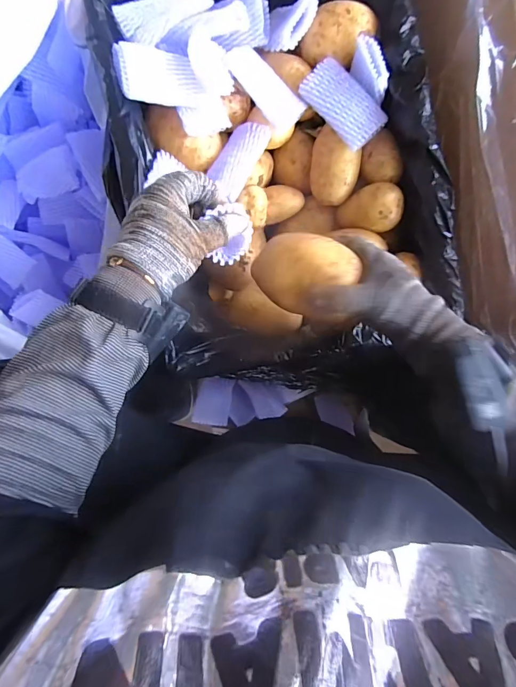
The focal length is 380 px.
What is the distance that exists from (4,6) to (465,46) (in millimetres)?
552

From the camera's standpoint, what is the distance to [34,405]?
273 mm

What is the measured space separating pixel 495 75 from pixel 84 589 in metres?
0.543

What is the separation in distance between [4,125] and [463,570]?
76.9 cm

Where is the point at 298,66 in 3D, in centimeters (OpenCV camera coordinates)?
(5.0, -33.7, 46.7)

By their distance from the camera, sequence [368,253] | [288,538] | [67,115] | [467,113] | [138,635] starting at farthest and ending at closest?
[67,115], [467,113], [368,253], [288,538], [138,635]

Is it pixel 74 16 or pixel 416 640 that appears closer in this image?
pixel 416 640

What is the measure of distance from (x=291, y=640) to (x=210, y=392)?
554mm

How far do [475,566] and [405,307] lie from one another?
0.199 meters

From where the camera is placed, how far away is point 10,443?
260 millimetres

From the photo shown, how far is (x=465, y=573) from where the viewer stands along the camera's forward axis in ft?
0.632

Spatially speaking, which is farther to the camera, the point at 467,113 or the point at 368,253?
the point at 467,113

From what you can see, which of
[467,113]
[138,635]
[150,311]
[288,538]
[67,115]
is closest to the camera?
[138,635]

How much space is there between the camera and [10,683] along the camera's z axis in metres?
0.139

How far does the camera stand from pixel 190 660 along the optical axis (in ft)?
0.498

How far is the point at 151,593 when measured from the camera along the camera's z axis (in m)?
0.169

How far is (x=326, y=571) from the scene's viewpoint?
177 millimetres

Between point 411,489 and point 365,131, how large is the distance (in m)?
0.407

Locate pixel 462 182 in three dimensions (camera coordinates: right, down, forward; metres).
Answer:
(0.235, -0.186, 0.442)

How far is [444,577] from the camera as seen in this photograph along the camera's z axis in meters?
0.189

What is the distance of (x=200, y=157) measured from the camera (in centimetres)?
47.5

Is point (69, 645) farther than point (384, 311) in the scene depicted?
No

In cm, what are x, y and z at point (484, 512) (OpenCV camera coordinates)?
(17.7, 13.2, 30.1)
